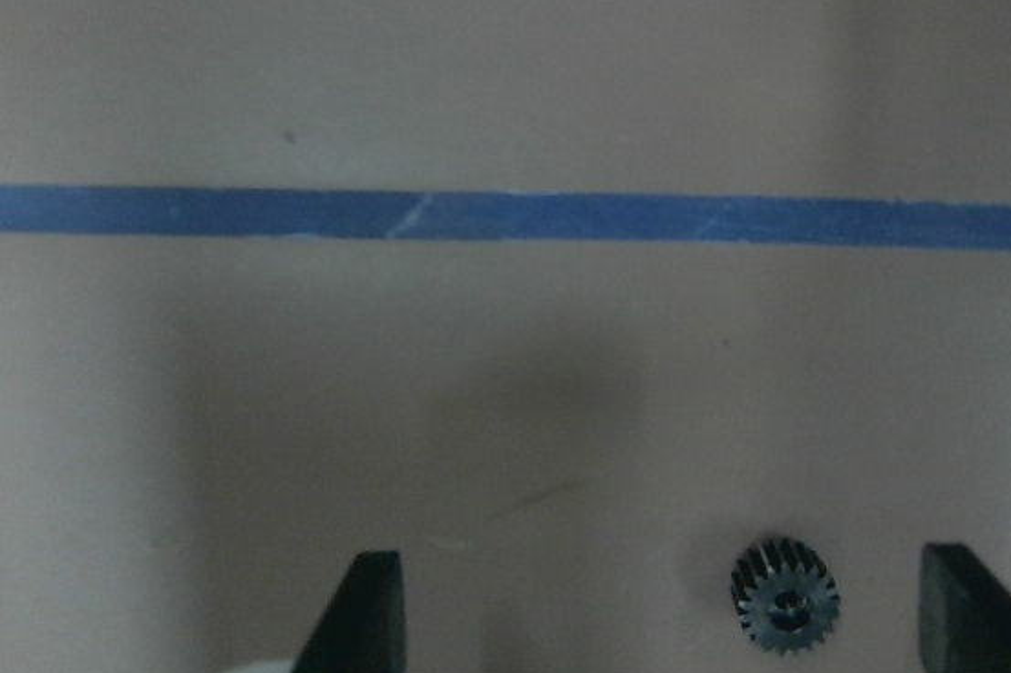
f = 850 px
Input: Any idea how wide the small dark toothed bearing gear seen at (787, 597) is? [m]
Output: roughly 0.022 m
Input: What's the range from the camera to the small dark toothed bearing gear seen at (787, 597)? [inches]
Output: roughly 7.2 in
